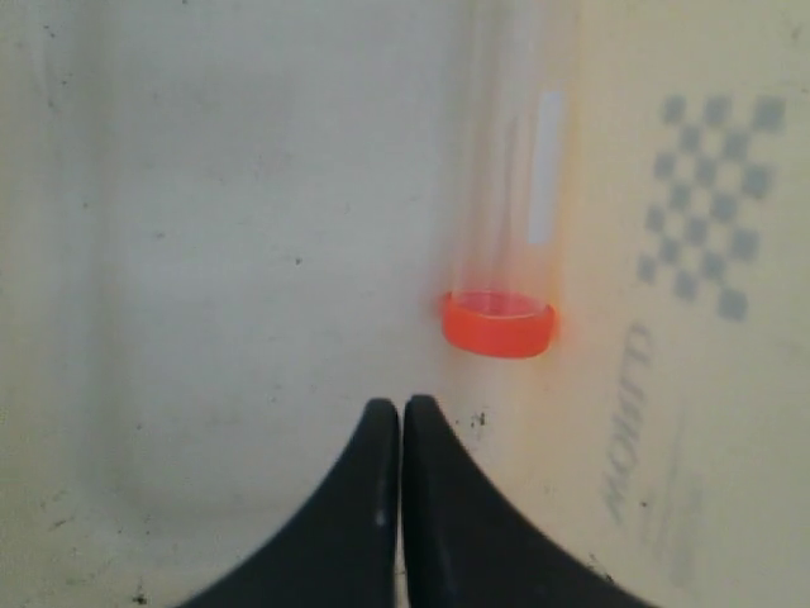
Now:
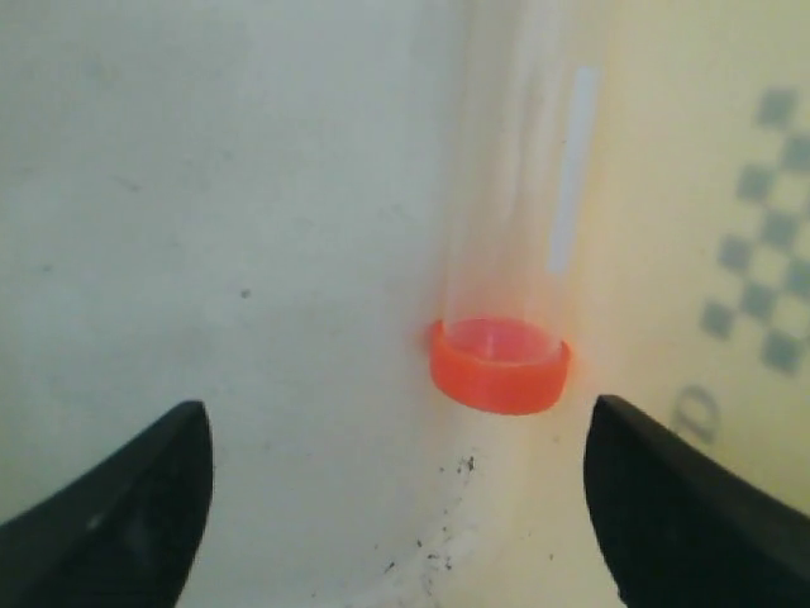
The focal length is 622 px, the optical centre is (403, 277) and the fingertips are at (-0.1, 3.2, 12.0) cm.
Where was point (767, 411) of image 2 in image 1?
[680, 332]
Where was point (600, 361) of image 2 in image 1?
[576, 315]
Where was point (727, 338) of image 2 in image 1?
[653, 282]
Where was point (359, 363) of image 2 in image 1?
[384, 322]
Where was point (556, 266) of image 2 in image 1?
[539, 242]
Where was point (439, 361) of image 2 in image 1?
[449, 319]
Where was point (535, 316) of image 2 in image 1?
[523, 280]
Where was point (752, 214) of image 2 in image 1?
[664, 188]
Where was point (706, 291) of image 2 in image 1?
[639, 249]
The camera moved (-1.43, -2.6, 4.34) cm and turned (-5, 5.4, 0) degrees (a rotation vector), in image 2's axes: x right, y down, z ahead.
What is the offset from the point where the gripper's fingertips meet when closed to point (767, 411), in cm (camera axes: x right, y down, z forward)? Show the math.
In image 1: (680, 332)
Lens distortion: small
Without the rotation = (680, 332) rotated by (5, -5.4, 0) degrees = (611, 277)
Parallax in x = 611 − 767 = -156 px
Pixels from centre = 611 − 403 = 208 px
Depth = (focal length × move right − pixels from centre × move ahead) ÷ parallax = (622 × (-1.43) − 208 × 4.34) ÷ (-156) = (-889.46 − 902.72) ÷ (-156) = -1792.18 ÷ (-156) = 11.5 cm
Right of the camera = (x − centre x) × depth ÷ focal length = (767 − 403) × 11.5 ÷ 622 = 6.7 cm
Down from the camera = (y − centre y) × depth ÷ focal length = (411 − 277) × 11.5 ÷ 622 = 2.5 cm
Offset = (right, down, depth) − fingertips = (6.7, 2.5, 11.5) − (-0.1, 3.2, 12.0) = (6.8, -0.7, -0.5) cm
Between the fingers? no
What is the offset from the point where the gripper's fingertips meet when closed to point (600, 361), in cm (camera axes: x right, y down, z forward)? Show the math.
In image 1: (576, 315)
Lens distortion: small
Without the rotation = (576, 315) rotated by (5, -5.4, 0) degrees = (514, 260)
Parallax in y = 260 − 361 = -101 px
Pixels from centre = 260 − 277 = -17 px
Depth = (focal length × move down − pixels from centre × move ahead) ÷ parallax = (622 × (-2.6) − (-17) × 4.34) ÷ (-101) = (-1617.2 − (-73.78)) ÷ (-101) = -1543.42 ÷ (-101) = 15.3 cm
Right of the camera = (x − centre x) × depth ÷ focal length = (600 − 403) × 15.3 ÷ 622 = 4.8 cm
Down from the camera = (y − centre y) × depth ÷ focal length = (361 − 277) × 15.3 ÷ 622 = 2.1 cm
Offset = (right, down, depth) − fingertips = (4.8, 2.1, 15.3) − (-0.1, 3.2, 12.0) = (4.9, -1.1, 3.3) cm
Between the fingers? no
